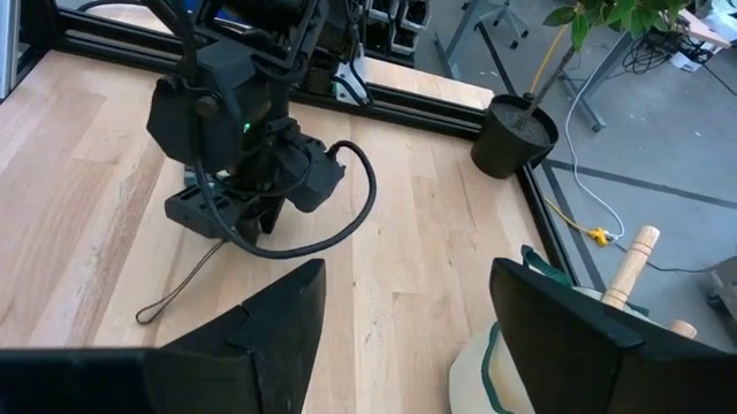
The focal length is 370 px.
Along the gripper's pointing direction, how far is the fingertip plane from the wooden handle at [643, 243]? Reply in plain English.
Along the gripper's pointing direction, the wooden handle at [643, 243] lies ahead of the fingertips by 20 cm.
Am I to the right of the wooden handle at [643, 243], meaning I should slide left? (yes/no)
No.
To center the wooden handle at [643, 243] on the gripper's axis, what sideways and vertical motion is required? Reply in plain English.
The in-plane displacement from the gripper axis to the wooden handle at [643, 243] amounts to 23 cm right and 9 cm down.
